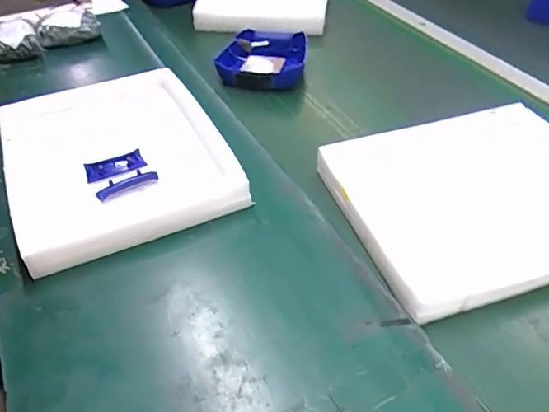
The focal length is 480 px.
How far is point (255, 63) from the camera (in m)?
0.919
